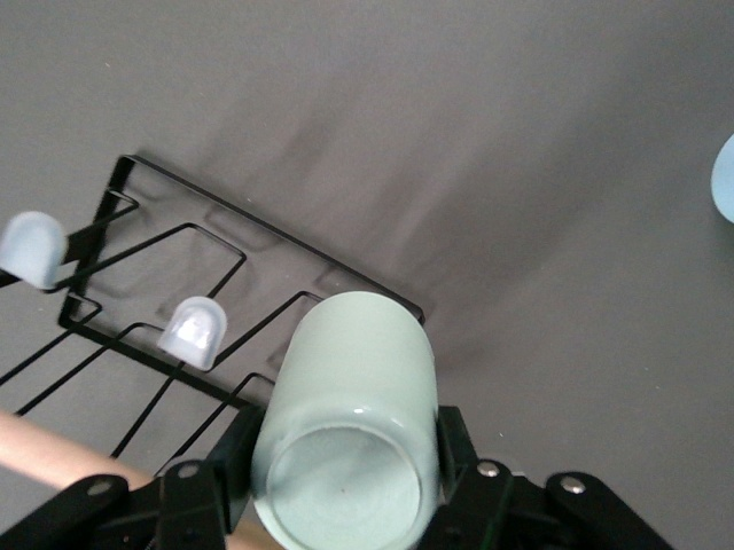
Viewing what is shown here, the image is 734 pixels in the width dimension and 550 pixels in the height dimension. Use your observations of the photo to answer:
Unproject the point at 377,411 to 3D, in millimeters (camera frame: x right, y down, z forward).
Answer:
(2, 37, 120)

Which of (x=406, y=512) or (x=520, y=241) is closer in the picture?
(x=406, y=512)

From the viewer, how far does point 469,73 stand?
28.2 centimetres

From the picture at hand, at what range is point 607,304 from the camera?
0.324 m

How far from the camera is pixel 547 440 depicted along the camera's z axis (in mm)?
350

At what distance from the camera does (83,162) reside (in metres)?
0.288

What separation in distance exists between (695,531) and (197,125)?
0.508 metres

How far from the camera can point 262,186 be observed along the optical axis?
0.296 meters

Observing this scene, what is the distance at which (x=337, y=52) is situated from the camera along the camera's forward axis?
10.90 inches

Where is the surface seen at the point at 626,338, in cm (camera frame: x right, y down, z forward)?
(19.3, 4.7, 33.1)

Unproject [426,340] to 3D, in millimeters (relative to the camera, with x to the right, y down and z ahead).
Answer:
(23, 27, 184)

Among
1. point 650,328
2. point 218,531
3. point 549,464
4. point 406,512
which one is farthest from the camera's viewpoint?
point 549,464

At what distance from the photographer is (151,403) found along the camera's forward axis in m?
0.331

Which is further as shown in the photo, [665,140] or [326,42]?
[665,140]

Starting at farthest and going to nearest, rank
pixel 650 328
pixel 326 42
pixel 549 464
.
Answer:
pixel 549 464, pixel 650 328, pixel 326 42

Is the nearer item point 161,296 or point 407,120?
point 407,120

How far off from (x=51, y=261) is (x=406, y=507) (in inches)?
5.54

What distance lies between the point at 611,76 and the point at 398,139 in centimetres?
14.4

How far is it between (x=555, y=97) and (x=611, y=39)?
0.048 m

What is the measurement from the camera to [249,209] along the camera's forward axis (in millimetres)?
299

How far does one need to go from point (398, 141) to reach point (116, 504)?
248 mm

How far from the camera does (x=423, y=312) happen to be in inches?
12.64

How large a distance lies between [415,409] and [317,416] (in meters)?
0.029
